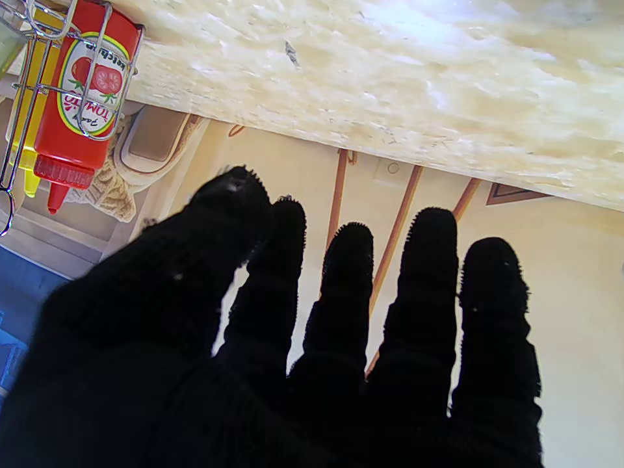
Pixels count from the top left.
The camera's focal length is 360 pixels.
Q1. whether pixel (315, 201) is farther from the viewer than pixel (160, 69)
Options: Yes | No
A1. Yes

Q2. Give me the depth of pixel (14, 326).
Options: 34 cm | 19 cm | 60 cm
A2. 60 cm

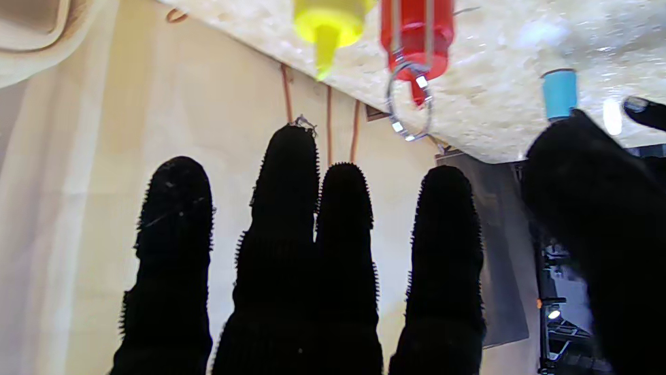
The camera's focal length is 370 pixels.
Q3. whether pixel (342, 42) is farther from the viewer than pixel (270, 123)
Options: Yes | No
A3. No

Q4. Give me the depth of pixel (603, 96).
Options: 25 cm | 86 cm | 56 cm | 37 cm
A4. 56 cm

